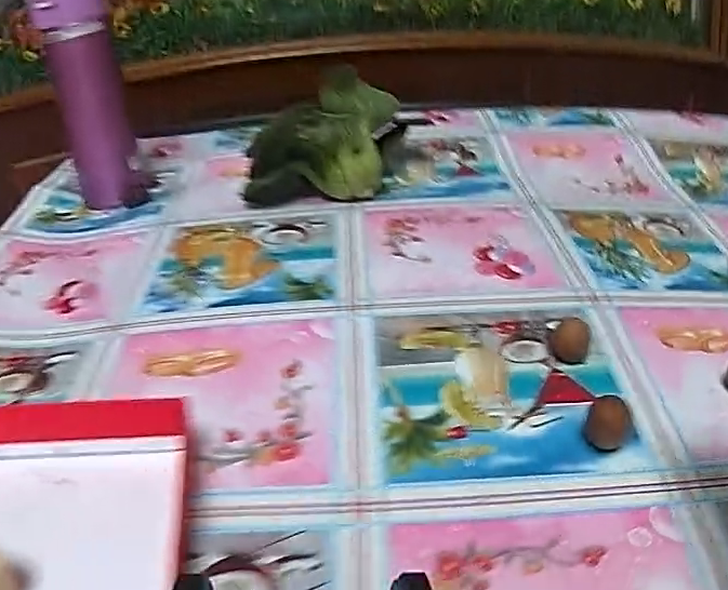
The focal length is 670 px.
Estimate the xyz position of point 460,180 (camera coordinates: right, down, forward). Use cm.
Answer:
(8.2, -9.8, 55.8)

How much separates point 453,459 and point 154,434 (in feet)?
0.440

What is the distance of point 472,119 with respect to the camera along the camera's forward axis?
2.173ft

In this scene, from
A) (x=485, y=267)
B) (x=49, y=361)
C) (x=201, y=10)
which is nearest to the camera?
(x=49, y=361)

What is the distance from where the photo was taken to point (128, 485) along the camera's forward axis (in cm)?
26.7

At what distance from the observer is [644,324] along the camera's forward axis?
1.201 ft

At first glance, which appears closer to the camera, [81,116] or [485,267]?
[485,267]

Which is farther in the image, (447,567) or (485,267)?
(485,267)

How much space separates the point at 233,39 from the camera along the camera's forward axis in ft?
4.356

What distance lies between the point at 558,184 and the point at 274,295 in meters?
0.283

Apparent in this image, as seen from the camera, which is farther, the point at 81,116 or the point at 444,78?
the point at 444,78

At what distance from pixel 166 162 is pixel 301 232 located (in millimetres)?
242

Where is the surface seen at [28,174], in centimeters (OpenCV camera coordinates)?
(-73.3, -29.9, 134.4)

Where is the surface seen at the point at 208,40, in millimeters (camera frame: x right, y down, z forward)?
(-312, -553, 1320)

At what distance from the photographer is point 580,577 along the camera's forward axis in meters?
0.224

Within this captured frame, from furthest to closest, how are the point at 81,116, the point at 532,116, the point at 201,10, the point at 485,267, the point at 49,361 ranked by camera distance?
the point at 201,10
the point at 532,116
the point at 81,116
the point at 485,267
the point at 49,361

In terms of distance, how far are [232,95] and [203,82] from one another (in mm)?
64

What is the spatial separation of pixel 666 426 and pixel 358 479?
6.00 inches

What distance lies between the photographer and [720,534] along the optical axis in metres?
0.236

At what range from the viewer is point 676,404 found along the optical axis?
308 millimetres

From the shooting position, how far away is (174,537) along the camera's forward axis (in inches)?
8.64

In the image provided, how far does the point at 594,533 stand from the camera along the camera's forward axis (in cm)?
24.2

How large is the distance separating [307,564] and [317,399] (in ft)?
0.326
